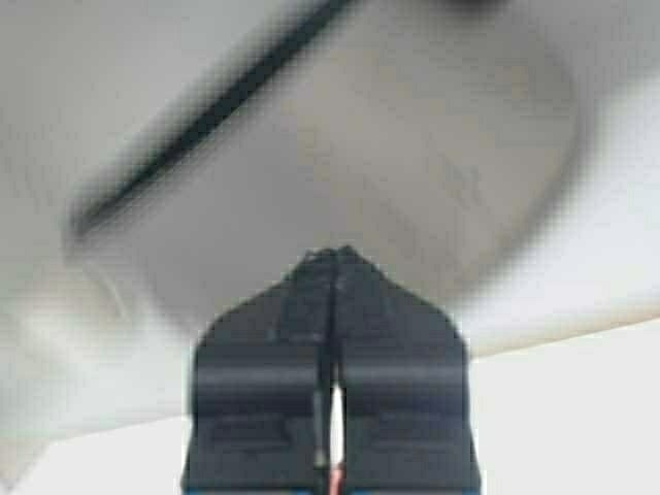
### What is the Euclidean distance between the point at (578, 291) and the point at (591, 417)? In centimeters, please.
~11.1 cm

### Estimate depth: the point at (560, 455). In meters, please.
0.560 m, roughly.

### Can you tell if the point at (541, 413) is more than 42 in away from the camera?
No.

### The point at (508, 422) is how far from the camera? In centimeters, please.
62.0 cm.

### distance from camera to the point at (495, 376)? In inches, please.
I'd estimate 26.5 in.

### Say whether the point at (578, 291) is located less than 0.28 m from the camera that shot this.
No.

